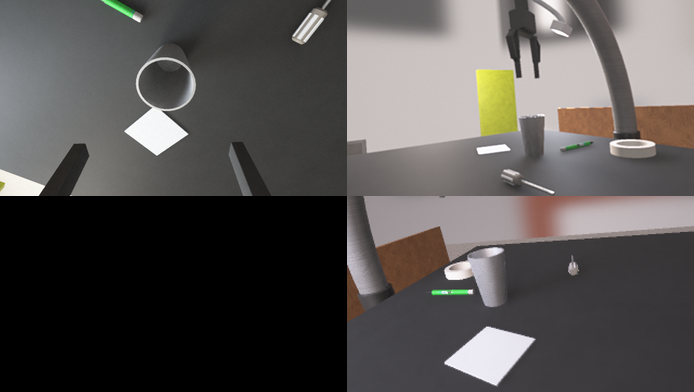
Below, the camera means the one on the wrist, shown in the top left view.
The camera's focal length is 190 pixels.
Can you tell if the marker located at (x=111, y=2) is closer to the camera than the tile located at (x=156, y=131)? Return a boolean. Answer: true
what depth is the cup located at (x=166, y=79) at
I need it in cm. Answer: The depth is 31.9 cm.
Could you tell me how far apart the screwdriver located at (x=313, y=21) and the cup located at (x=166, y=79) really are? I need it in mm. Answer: Somewhere around 237 mm.
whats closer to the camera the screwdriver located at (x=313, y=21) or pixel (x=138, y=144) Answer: The screwdriver located at (x=313, y=21) is closest.
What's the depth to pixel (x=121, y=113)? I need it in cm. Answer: That's 40.1 cm.
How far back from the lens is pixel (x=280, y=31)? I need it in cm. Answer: I'd say 30.5 cm.
